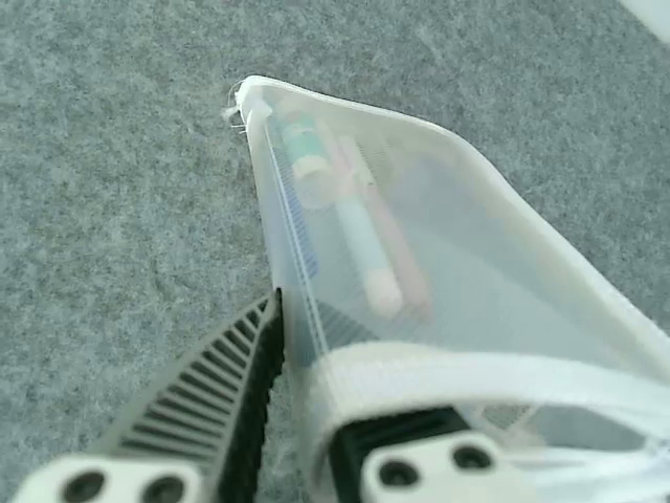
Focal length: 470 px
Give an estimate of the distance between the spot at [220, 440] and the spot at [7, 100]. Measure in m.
0.219 m.
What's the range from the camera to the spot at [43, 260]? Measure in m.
0.221 m.
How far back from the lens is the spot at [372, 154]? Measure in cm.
26.0 cm.
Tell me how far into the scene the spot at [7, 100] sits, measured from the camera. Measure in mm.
221 mm.
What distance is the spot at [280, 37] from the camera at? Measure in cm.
26.3 cm.
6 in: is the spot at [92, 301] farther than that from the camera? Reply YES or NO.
YES.
